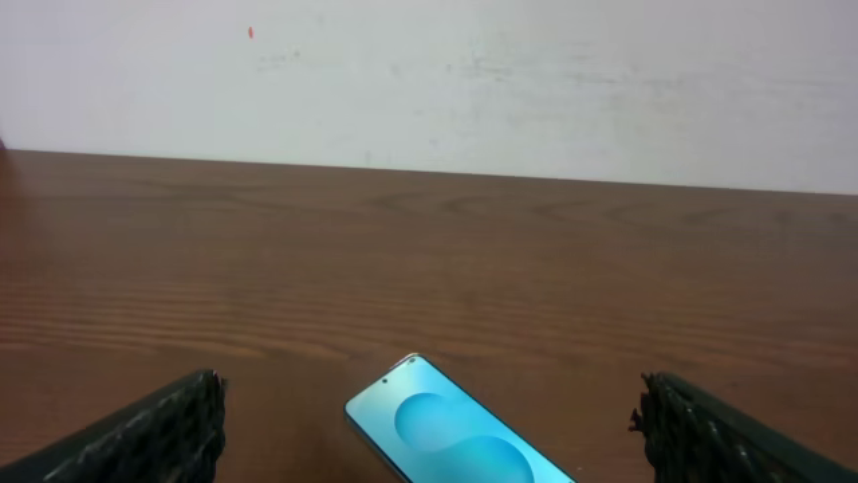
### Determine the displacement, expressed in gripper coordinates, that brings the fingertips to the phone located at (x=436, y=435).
Right by 0.1 in, then down by 5.8 in, then forward by 4.4 in

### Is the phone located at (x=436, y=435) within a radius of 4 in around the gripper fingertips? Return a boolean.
False

